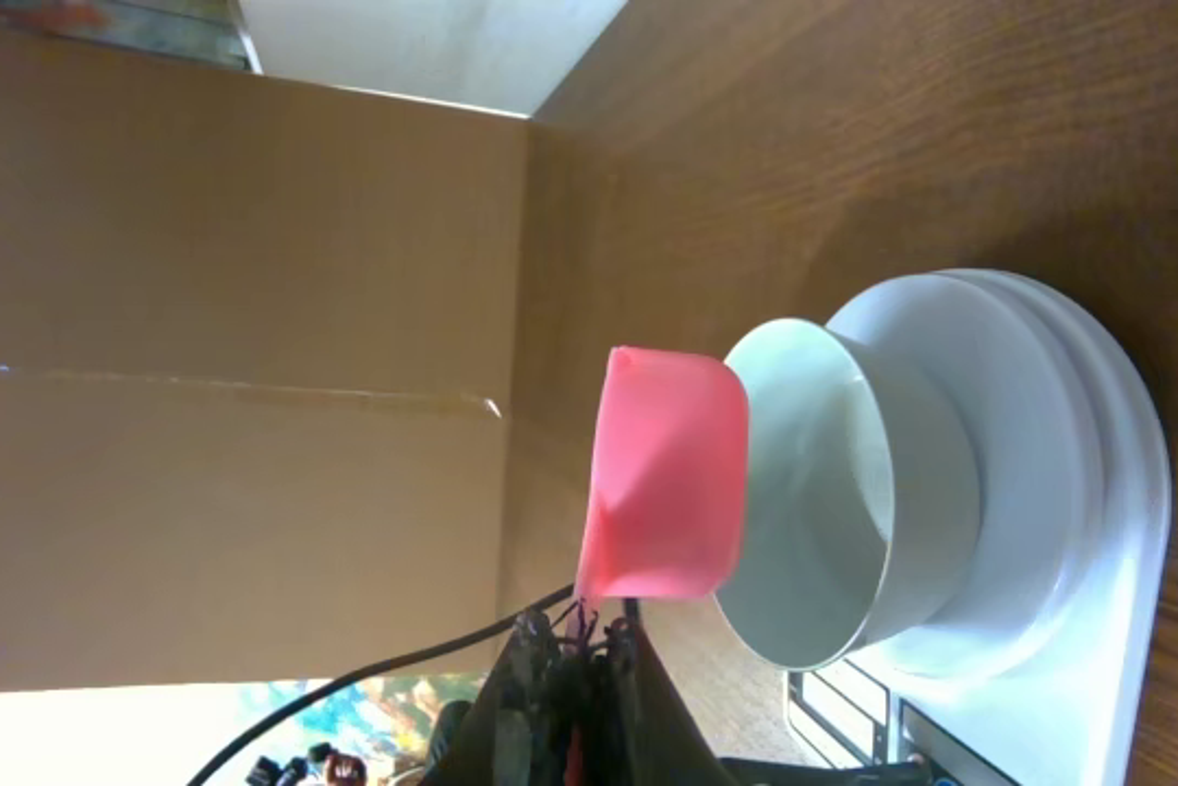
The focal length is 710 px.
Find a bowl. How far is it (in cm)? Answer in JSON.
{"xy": [858, 538], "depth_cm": 26.8}
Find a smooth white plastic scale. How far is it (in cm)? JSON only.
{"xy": [1019, 669], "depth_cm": 22.1}
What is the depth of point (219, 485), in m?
0.92
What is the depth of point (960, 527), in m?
0.21
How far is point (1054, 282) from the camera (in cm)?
24.3
